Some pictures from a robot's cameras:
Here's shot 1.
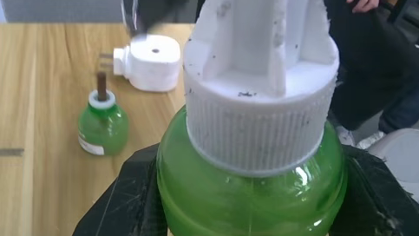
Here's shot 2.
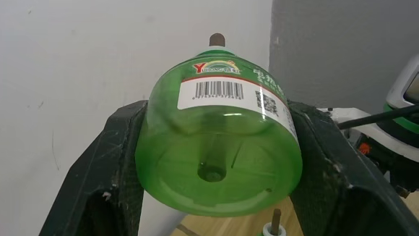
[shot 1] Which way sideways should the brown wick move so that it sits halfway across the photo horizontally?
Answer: right
